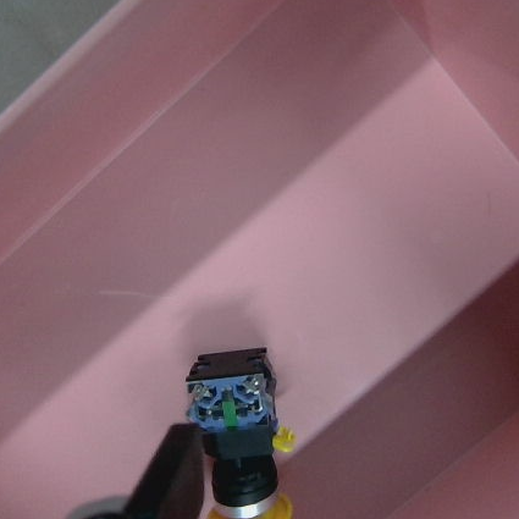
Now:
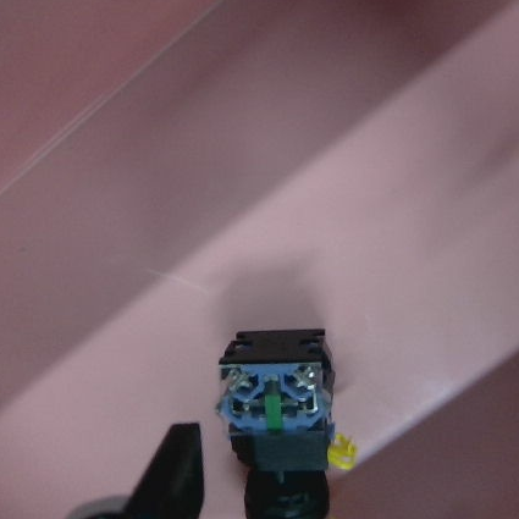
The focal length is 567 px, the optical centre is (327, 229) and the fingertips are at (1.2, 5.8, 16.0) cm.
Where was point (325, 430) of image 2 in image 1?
[269, 424]
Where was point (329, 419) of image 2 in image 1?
[272, 415]
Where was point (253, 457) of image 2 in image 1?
[216, 449]
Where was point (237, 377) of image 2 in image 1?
[200, 390]
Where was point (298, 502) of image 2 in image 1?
[253, 480]
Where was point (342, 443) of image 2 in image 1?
[284, 433]
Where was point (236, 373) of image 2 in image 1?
[199, 387]
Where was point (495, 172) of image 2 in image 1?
[388, 217]
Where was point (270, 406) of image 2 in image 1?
[227, 409]
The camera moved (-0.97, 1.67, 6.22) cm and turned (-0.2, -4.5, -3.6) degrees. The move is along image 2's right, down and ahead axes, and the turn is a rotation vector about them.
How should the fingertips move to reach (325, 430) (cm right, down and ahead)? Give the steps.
Match in image 1: (269, 424)
Lens distortion: small
Corrected for the turn = (269, 424) rotated by (0.2, 4.5, 3.6) degrees = (302, 418)
Disparity in x = 302 - 325 = -23 px
Pixels from centre = 302 - 327 = -25 px
Depth = (focal length * move right - pixels from centre * move ahead) / disparity = (567 * (-0.97) - (-25) * 6.22) / (-23) = (-549.99 - (-155.5)) / (-23) = -394.49 / (-23) = 17.2 cm
Right of the camera = (x - centre x) * depth / focal length = (325 - 327) * 17.2 / 567 = -0.1 cm
Down from the camera = (y - centre y) * depth / focal length = (430 - 229) * 17.2 / 567 = 6.1 cm
From the fingertips = (right, down, depth) - fingertips = (-0.1, 6.1, 17.2) - (1.2, 5.8, 16.0) = (-1.3, 0.3, 1.2) cm
Is that point where the fingertips would close? maybe
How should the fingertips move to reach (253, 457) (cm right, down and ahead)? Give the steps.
Match in image 1: (216, 449)
Lens distortion: small
Corrected for the turn = (216, 449) rotated by (0.2, 4.5, 3.6) degrees = (248, 438)
Disparity in y = 438 - 457 = -19 px
Pixels from centre = 438 - 229 = 209 px
Depth = (focal length * move down - pixels from centre * move ahead) / disparity = (567 * 1.67 - 209 * 6.22) / (-19) = (946.89 - 1299.98) / (-19) = -353.09 / (-19) = 18.6 cm
Right of the camera = (x - centre x) * depth / focal length = (253 - 327) * 18.6 / 567 = -2.4 cm
Down from the camera = (y - centre y) * depth / focal length = (457 - 229) * 18.6 / 567 = 7.5 cm
From the fingertips = (right, down, depth) - fingertips = (-2.4, 7.5, 18.6) - (1.2, 5.8, 16.0) = (-3.6, 1.7, 2.6) cm
Is that point where the fingertips would close? no
